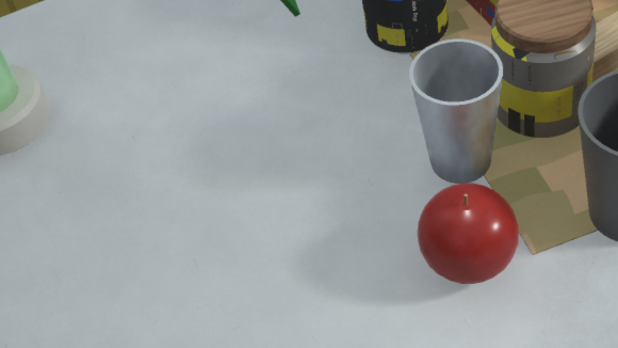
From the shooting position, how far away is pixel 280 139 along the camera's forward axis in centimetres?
90.1

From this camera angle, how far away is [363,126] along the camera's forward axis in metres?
0.897

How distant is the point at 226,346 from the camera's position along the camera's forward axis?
77.8cm

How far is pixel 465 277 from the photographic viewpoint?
0.749m

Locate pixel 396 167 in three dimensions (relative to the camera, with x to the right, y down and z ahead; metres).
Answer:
(0.071, -0.006, 0.864)

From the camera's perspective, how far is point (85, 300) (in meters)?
0.823

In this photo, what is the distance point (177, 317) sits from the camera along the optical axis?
80.0cm

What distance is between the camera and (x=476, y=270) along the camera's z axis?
74.3 centimetres

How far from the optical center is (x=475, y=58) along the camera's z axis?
805 mm

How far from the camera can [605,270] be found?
77.2 cm

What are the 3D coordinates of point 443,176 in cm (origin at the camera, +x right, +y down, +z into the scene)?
(10.6, 0.2, 84.2)

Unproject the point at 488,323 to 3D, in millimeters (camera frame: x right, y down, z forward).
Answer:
(127, 106, 758)
